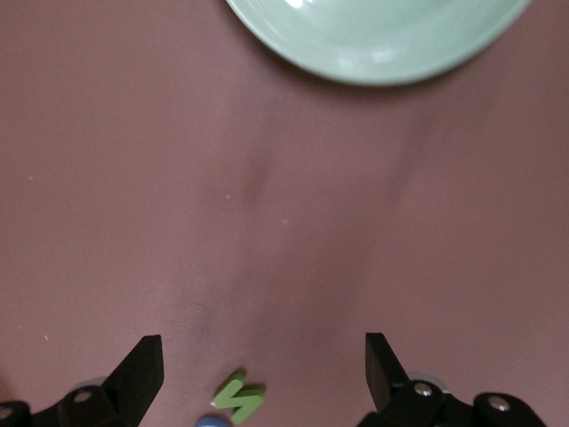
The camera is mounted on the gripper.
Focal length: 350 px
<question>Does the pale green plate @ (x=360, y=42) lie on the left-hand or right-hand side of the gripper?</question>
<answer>Right.</answer>
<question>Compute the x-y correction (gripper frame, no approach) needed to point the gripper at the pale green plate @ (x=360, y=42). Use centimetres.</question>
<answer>5.5 centimetres right, then 15.7 centimetres up.</answer>
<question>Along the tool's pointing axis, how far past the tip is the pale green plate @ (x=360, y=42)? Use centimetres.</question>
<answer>About 5.7 centimetres.</answer>
